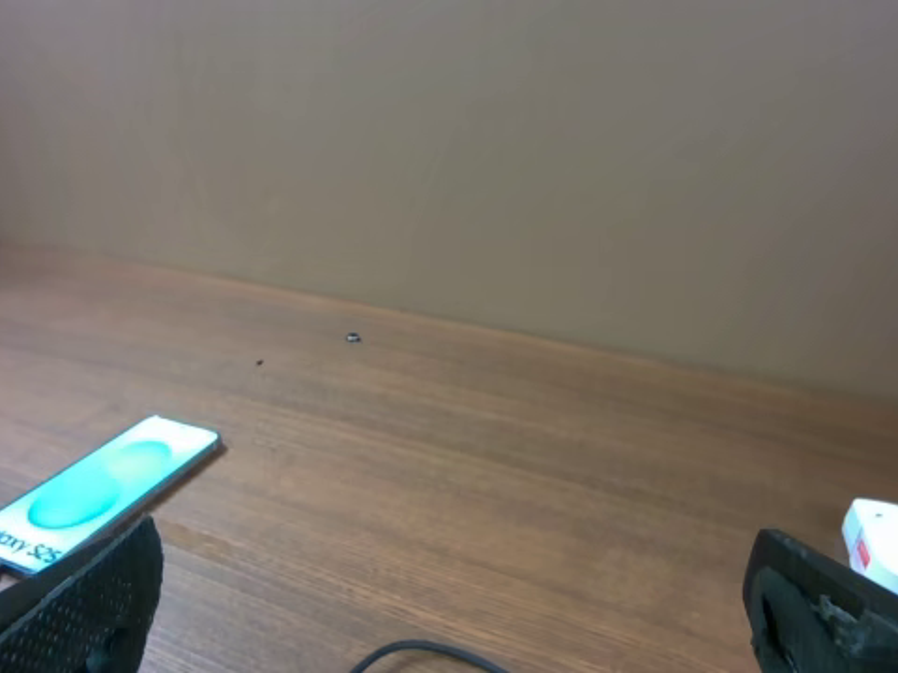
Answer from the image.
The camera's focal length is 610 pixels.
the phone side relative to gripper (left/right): left
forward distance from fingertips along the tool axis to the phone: 23 cm
